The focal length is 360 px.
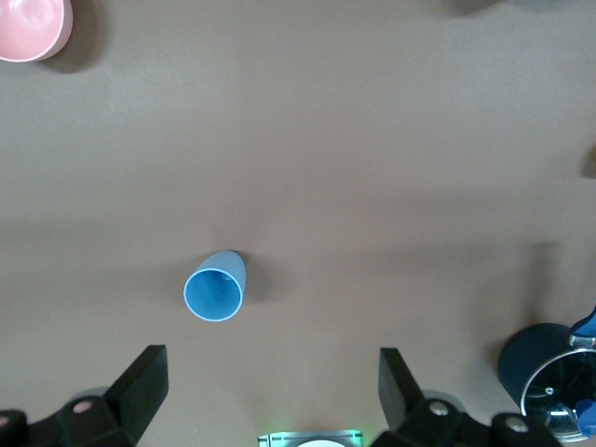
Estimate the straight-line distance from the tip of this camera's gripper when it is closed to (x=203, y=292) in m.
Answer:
0.38

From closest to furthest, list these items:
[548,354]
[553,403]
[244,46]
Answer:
[244,46]
[548,354]
[553,403]

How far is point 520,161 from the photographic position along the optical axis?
53.9 centimetres

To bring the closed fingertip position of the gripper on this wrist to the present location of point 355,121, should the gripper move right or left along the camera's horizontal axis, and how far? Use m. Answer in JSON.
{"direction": "right", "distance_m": 0.091}

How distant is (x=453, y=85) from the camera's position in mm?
510

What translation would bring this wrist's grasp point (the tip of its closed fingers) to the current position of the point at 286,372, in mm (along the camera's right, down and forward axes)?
(-14, 202, 471)

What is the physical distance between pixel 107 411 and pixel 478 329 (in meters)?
0.64

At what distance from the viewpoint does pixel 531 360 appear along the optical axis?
1.812 feet

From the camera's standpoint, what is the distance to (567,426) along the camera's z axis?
0.56 metres

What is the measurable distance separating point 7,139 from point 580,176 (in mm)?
861

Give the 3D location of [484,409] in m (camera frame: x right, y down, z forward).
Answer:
(0.342, 0.341, 0.661)

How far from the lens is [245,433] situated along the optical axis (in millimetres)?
670

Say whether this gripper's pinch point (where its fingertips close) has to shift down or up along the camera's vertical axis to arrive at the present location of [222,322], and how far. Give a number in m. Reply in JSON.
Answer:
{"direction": "down", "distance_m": 0.105}

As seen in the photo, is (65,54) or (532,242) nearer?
(65,54)

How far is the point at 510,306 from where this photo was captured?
60.4 centimetres

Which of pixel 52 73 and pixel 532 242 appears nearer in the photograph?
pixel 52 73

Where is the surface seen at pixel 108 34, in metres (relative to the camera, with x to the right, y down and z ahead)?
(-0.263, -0.261, 0.489)

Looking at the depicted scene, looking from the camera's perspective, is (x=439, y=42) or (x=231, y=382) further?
(x=231, y=382)

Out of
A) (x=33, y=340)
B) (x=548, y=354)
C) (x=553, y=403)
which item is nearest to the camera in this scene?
(x=548, y=354)

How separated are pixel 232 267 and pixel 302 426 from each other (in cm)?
37.1

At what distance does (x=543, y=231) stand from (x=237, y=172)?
491 mm

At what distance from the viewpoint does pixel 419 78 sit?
19.98 inches

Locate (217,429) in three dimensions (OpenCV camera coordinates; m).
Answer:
(-0.154, 0.382, 0.667)

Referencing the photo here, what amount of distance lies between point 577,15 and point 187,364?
0.80m

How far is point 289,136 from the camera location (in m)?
0.53

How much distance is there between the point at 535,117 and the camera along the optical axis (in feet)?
1.72

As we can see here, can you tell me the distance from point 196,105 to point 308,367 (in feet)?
1.53
